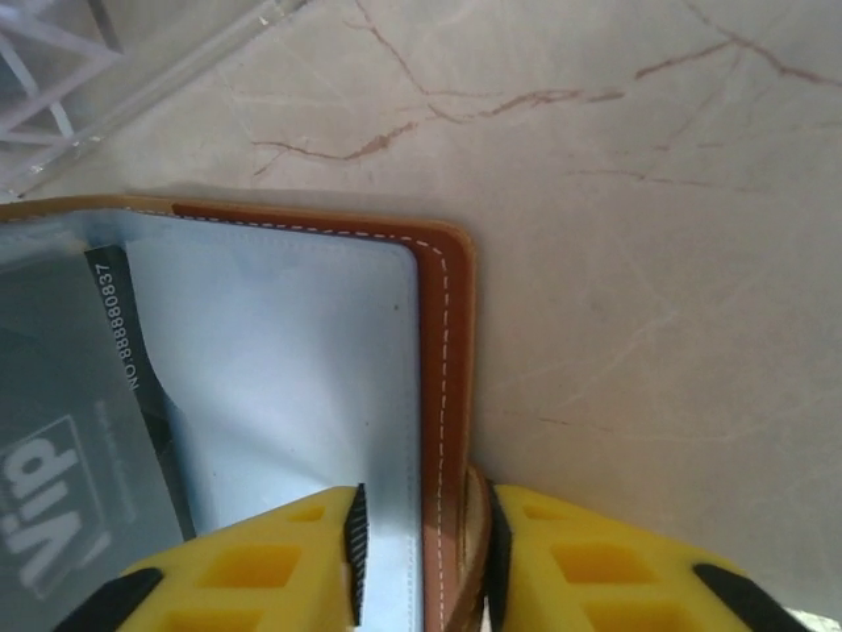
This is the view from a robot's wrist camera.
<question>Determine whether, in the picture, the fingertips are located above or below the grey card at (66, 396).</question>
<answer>below</answer>
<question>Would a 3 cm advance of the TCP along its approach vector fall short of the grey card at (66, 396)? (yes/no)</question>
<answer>no</answer>
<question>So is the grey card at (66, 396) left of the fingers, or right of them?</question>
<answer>left</answer>
